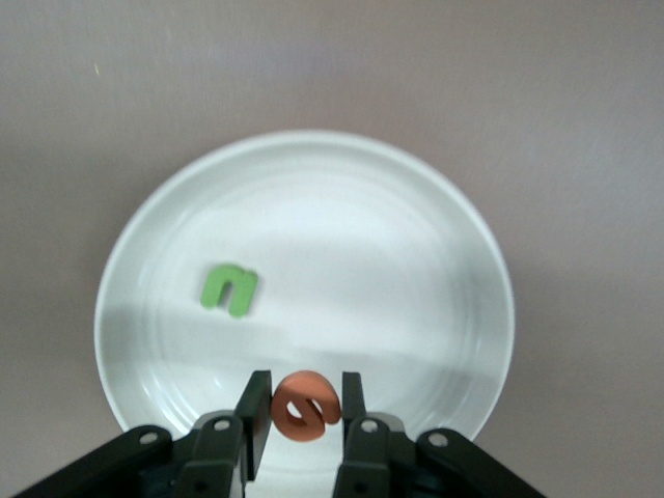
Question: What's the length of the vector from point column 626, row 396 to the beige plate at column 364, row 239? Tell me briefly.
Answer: About 18.8 centimetres apart.

